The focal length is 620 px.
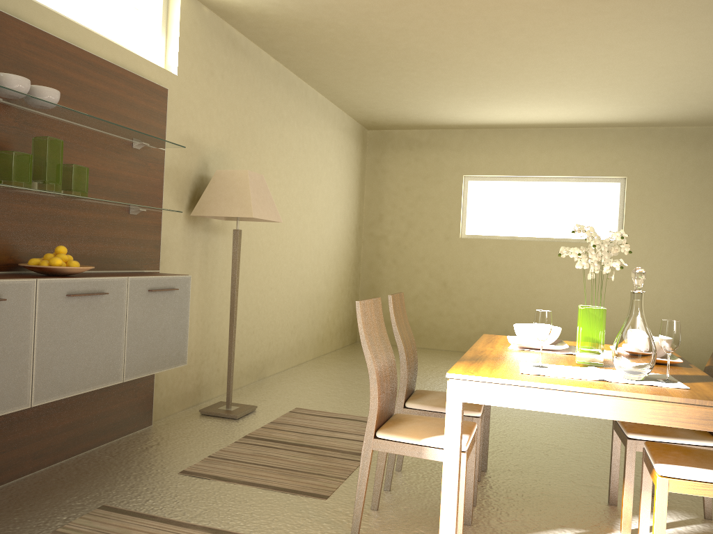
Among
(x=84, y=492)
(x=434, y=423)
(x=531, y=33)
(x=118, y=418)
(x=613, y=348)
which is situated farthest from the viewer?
(x=531, y=33)

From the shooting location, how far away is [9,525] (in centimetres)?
260

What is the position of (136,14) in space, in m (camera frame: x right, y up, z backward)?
(-1.42, 1.64, -4.00)

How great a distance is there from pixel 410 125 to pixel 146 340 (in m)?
5.62

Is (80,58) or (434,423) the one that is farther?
(80,58)

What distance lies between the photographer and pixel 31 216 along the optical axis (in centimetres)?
308

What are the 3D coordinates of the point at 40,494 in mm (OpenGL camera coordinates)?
(-1500, -1080, -2933)

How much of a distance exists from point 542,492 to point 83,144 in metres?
3.12

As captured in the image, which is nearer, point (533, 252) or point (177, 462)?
point (177, 462)

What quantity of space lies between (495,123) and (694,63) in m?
2.83

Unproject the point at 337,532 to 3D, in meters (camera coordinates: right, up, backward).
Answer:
(-0.08, -1.16, -2.69)

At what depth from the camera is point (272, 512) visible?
9.38ft

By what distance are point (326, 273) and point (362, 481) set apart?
4.82 metres

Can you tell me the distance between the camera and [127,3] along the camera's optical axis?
3.91 metres

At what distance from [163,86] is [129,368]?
1929 mm

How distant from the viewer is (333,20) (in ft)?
15.4

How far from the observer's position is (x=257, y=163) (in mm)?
5503

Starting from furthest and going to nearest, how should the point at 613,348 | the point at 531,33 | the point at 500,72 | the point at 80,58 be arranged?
the point at 500,72
the point at 531,33
the point at 80,58
the point at 613,348

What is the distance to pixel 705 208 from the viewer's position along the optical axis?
743 cm

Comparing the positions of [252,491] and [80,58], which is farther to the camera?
[80,58]

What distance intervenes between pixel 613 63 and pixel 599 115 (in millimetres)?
1932

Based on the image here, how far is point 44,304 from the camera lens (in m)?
2.75

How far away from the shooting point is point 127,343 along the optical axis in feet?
10.9
